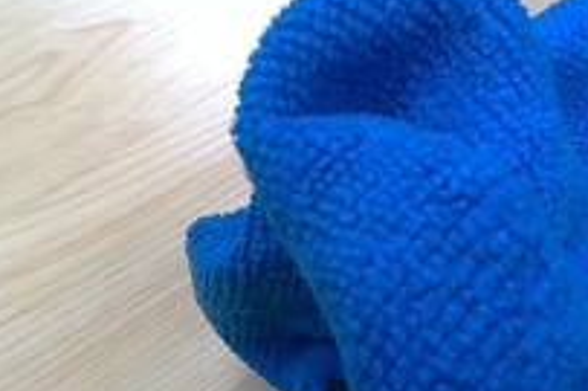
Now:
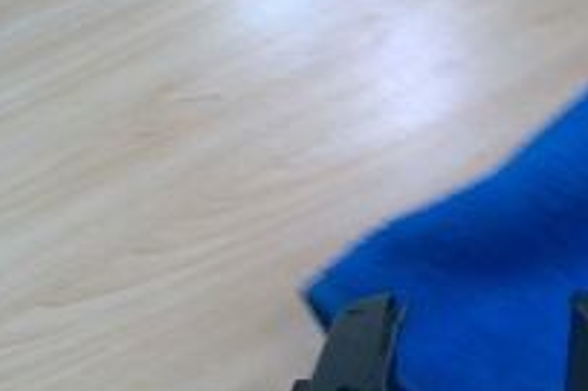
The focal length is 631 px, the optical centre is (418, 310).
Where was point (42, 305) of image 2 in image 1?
out of view
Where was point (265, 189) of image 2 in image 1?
out of view
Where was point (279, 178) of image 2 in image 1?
out of view
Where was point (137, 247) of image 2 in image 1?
out of view
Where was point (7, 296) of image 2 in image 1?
out of view
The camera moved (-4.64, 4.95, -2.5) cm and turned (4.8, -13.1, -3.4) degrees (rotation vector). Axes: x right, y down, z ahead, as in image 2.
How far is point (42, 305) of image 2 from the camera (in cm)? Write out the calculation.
Same point in image 1: out of view, so can't triangulate
Depth ~ 18.3 cm
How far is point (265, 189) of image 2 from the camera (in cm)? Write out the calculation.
Same point in image 1: out of view, so can't triangulate
Depth ~ 20.2 cm
